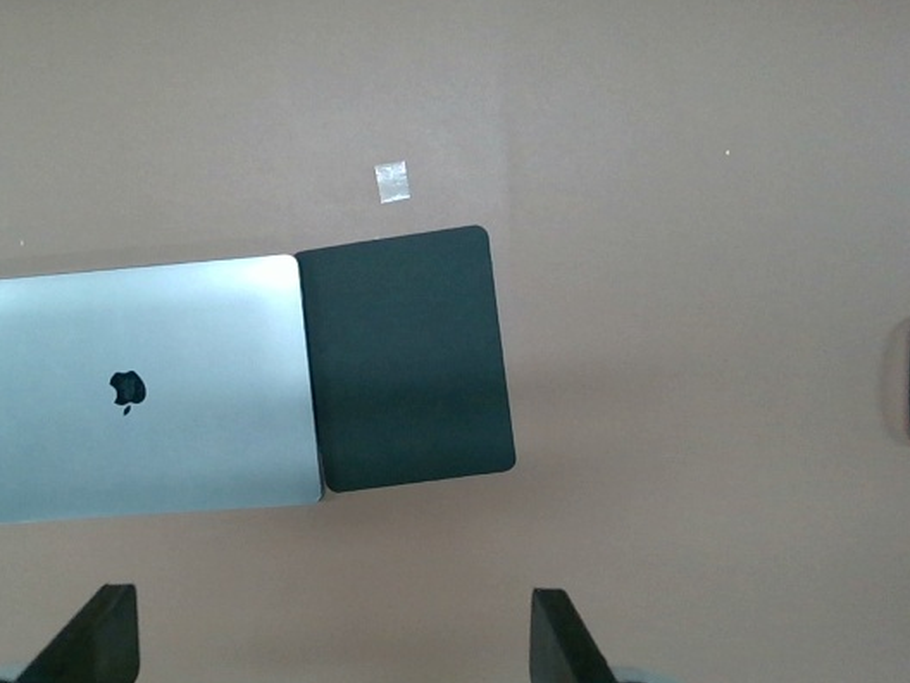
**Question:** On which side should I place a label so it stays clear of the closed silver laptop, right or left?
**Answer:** right

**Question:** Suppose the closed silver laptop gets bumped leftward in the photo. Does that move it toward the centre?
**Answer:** no

